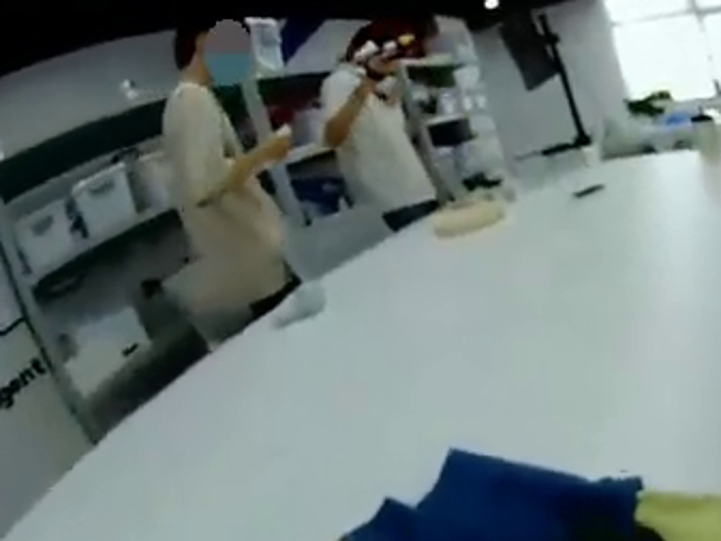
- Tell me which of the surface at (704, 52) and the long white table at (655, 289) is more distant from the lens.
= surface at (704, 52)
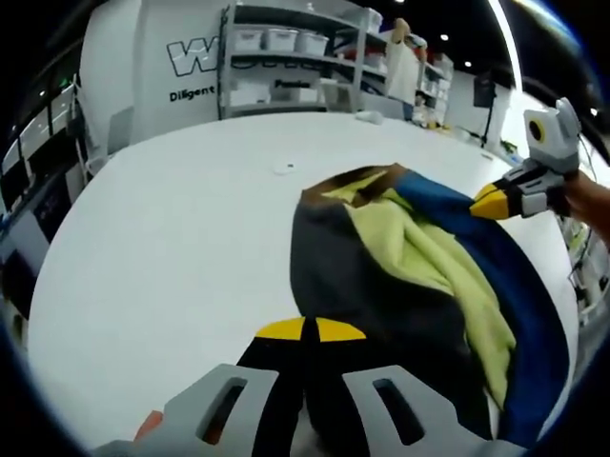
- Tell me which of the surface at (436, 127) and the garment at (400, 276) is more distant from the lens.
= surface at (436, 127)
